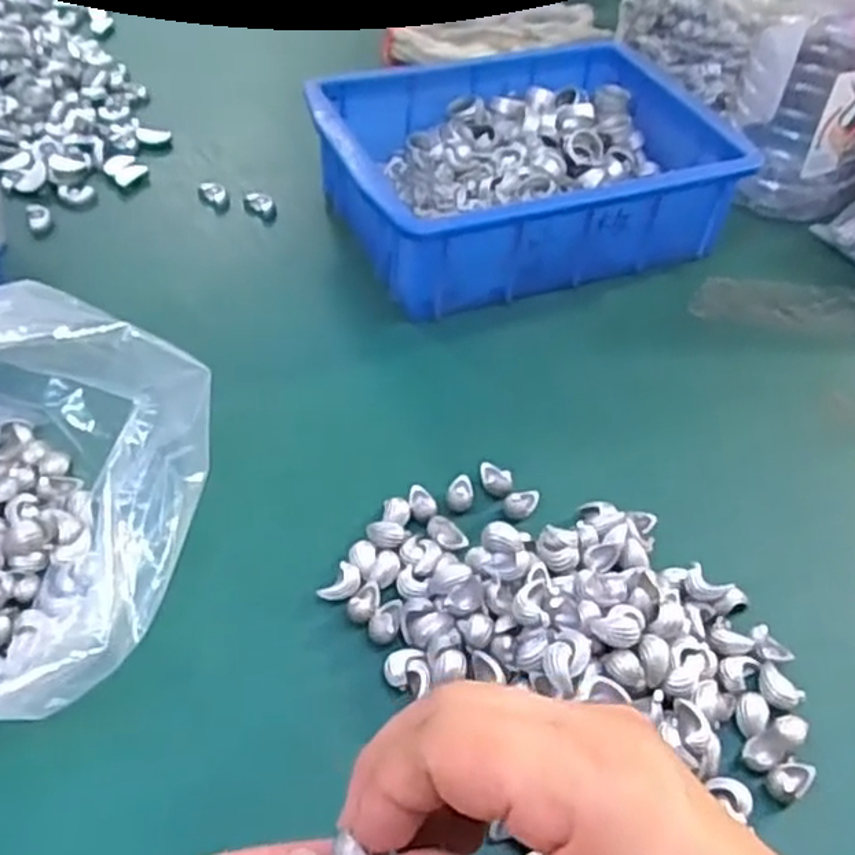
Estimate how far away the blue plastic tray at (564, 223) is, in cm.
56.3
